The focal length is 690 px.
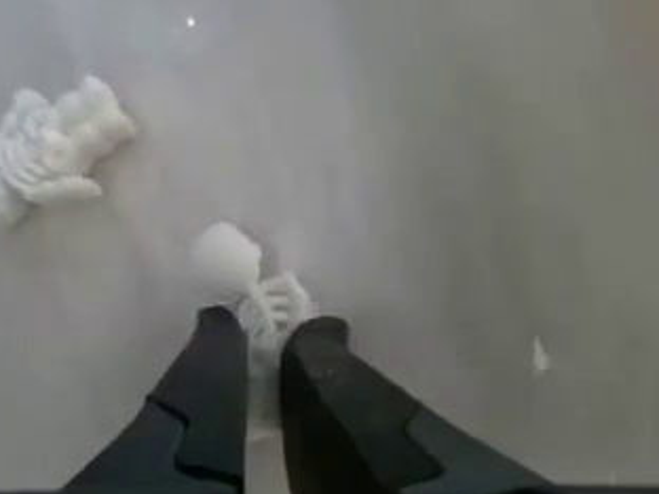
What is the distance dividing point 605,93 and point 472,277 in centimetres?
3.4

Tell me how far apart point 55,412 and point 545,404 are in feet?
0.262

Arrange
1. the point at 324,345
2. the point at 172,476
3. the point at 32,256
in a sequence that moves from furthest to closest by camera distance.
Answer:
1. the point at 32,256
2. the point at 324,345
3. the point at 172,476

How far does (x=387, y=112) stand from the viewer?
0.113 meters

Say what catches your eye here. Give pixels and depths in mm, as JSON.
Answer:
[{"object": "small white skeleton", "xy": [252, 281], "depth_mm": 111}]

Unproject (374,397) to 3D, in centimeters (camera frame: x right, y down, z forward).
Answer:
(0.5, 1.7, 8.0)

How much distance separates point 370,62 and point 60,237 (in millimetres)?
60

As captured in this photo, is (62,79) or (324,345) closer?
(324,345)

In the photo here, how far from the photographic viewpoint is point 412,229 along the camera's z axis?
113 mm

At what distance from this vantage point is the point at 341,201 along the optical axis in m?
0.113

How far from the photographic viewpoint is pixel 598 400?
0.110 meters

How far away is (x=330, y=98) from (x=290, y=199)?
18 millimetres

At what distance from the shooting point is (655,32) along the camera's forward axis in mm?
111

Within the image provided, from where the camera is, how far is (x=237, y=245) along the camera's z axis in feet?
0.368

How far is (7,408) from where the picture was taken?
0.381ft

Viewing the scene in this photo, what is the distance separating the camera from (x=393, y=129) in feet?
0.371

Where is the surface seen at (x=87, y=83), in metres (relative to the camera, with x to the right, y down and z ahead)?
(-0.040, -0.027, 0.111)

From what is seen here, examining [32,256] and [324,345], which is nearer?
[324,345]
